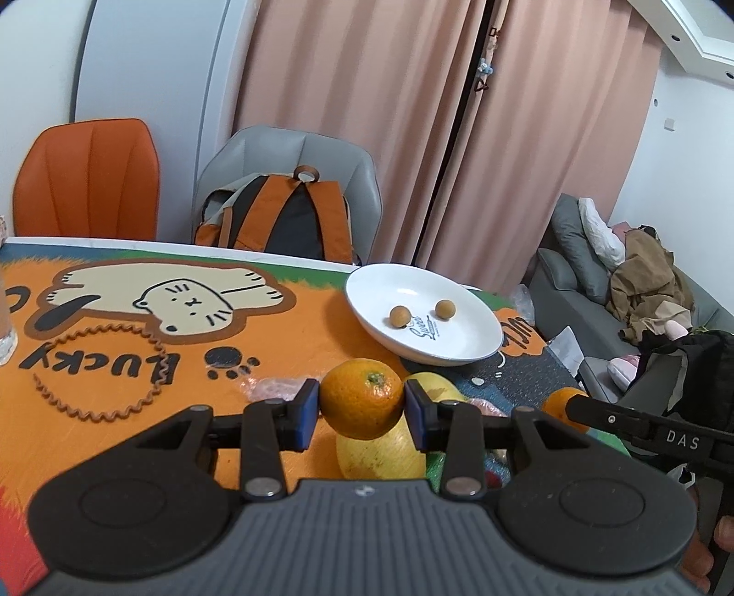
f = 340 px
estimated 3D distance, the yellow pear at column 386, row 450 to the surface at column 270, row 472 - 15.5 cm
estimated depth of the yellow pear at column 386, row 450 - 20.2 cm
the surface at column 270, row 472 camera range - 6.3 cm
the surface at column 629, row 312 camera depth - 153.9 cm
